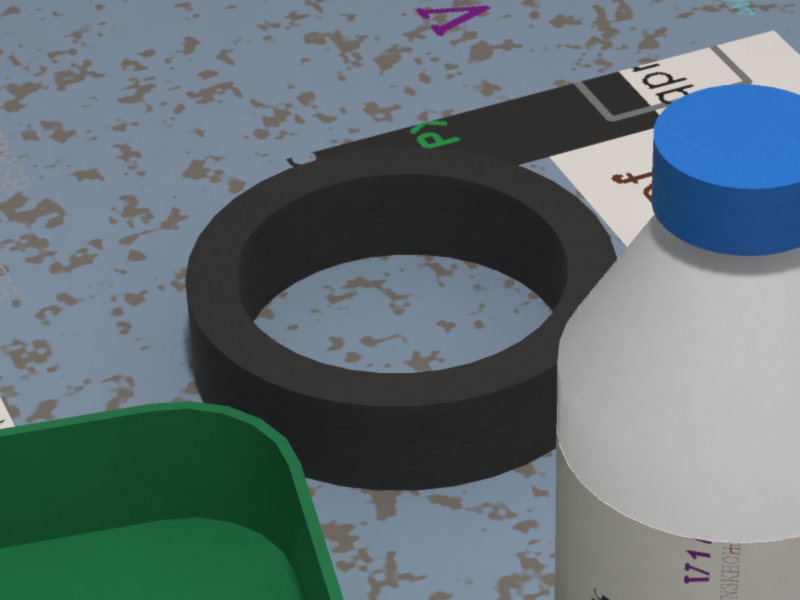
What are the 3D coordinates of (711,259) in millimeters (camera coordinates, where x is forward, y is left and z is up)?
(435, -50, 6)

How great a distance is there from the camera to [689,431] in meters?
0.439

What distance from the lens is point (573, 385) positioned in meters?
0.455

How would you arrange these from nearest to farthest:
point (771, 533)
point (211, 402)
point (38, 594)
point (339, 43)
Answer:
1. point (771, 533)
2. point (38, 594)
3. point (211, 402)
4. point (339, 43)

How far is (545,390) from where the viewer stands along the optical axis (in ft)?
1.942

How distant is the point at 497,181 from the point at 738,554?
8.34 inches

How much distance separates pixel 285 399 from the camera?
588 mm

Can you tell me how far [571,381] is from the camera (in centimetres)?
45.5

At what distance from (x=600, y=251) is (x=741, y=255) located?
0.192 meters

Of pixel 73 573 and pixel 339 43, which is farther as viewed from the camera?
pixel 339 43

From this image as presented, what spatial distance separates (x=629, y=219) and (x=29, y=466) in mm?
180

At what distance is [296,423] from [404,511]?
0.099 ft

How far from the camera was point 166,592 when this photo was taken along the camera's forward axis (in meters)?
0.567

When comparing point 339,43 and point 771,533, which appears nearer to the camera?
point 771,533

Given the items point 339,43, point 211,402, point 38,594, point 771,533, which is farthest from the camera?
point 339,43

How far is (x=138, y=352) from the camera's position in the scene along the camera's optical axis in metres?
0.636

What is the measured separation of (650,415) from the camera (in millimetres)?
442

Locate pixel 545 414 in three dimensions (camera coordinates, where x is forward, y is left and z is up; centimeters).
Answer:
(59.6, -3.2, -2.5)

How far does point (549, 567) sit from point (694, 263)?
0.152m

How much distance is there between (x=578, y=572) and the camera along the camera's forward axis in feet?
1.552

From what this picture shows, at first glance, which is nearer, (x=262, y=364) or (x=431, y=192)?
(x=262, y=364)

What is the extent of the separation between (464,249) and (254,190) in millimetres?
54

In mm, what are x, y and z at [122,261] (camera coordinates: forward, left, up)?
(665, 68, 9)
